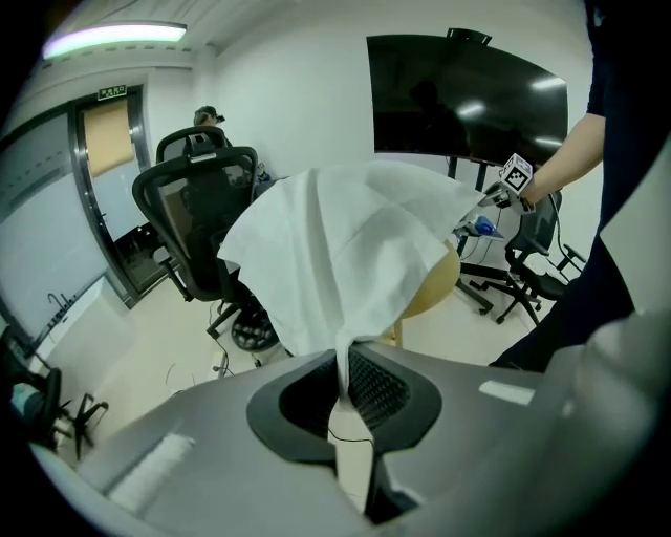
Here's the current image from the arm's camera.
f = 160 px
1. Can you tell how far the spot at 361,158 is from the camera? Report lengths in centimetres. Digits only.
116.9
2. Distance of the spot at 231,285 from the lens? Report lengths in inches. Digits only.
26.4
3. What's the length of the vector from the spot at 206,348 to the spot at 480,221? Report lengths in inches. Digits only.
79.9
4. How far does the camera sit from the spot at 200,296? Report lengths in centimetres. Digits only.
62.5
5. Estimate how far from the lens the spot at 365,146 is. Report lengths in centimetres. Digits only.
109.7
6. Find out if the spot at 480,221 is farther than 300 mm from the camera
Yes.
